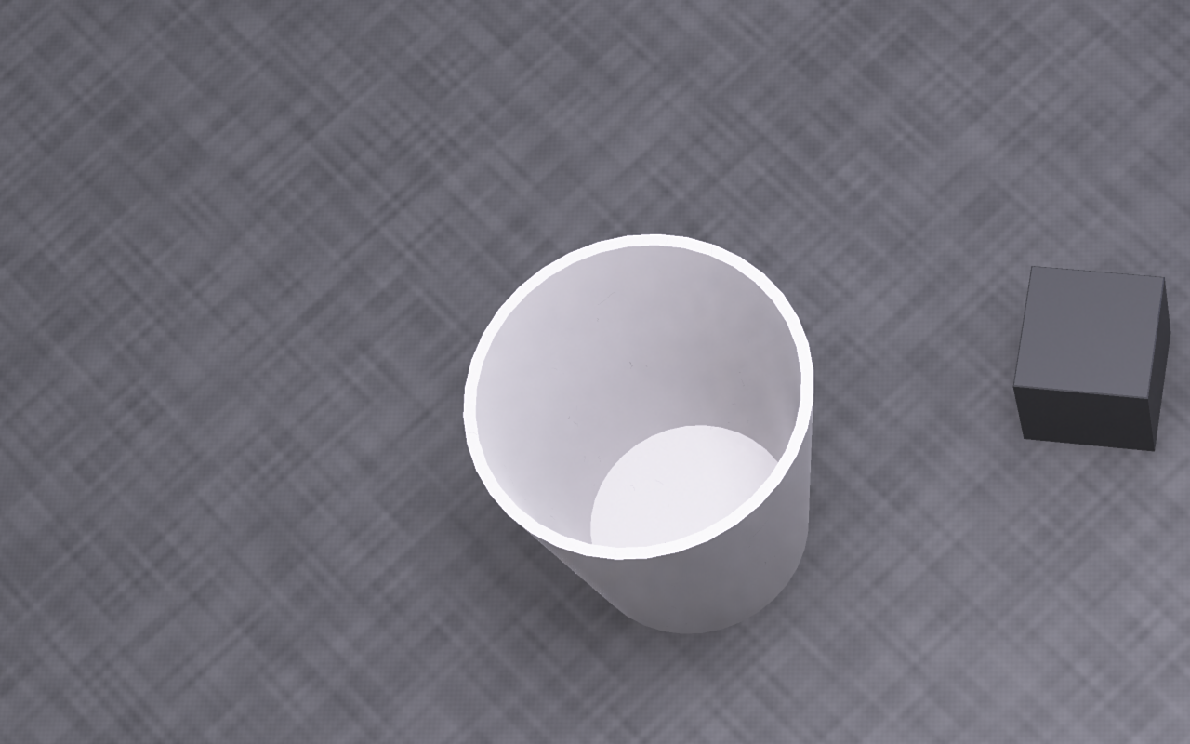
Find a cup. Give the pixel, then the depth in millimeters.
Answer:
[652, 427], 975 millimeters

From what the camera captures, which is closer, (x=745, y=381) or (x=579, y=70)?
(x=745, y=381)

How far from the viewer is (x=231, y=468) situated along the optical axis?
3.290 ft

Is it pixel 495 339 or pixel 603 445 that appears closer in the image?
pixel 495 339

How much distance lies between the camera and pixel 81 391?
1022 millimetres

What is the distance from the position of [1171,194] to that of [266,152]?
258mm

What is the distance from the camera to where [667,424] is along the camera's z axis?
0.976 metres

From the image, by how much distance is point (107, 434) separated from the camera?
1.014 metres

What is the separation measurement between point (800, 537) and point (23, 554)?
0.722 ft

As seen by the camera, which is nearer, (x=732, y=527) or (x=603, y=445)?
(x=732, y=527)

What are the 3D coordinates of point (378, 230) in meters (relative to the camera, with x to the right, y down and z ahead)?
(-0.061, -0.040, 1.025)

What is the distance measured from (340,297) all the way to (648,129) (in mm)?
98

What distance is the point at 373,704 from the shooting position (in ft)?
3.167

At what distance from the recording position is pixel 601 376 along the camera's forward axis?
0.949 m

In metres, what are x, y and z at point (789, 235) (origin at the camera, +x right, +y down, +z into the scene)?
(0.054, -0.037, 1.000)

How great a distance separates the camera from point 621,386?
3.137 feet

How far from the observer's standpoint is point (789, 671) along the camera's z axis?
0.947m

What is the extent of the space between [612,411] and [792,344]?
8.3 cm
